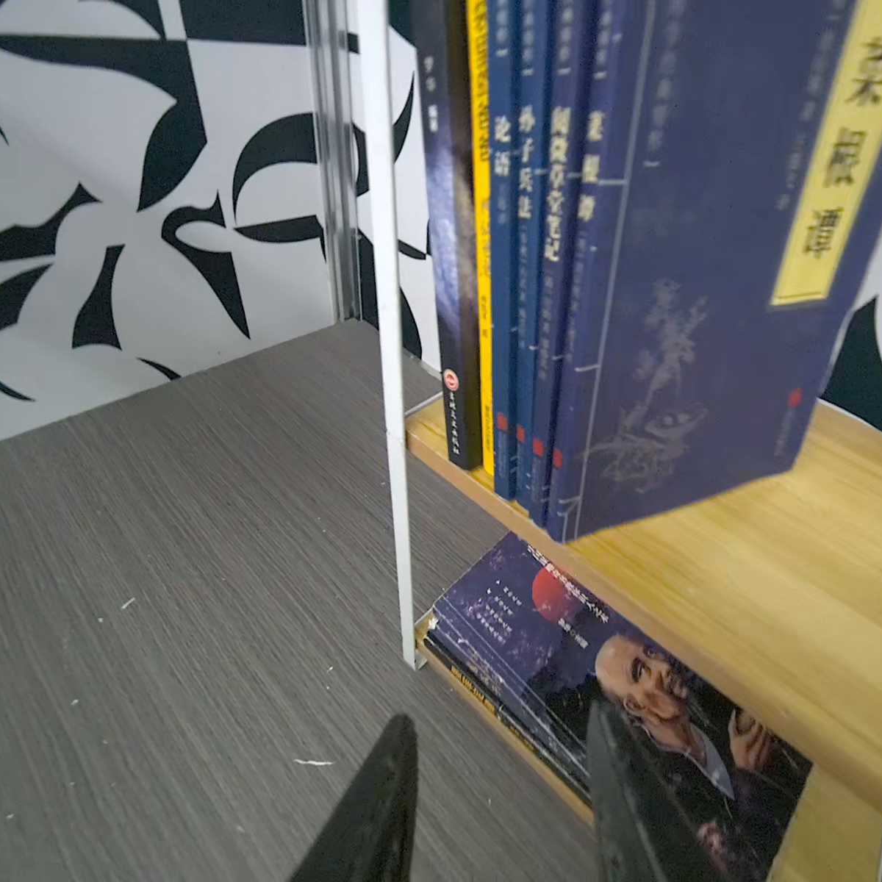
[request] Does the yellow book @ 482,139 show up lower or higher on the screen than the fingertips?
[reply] In the frame, the yellow book @ 482,139 appears higher than the fingertips.
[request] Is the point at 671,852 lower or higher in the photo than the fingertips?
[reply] In the photo, the point at 671,852 appears lower than the fingertips.
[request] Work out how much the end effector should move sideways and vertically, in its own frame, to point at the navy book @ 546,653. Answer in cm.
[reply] The gripper should go 2.6 cm right and 15.1 cm down.
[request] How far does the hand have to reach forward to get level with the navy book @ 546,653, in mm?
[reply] Around 151 mm forward.
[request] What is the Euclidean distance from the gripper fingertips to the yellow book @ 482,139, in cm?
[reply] The gap is 14.8 cm.
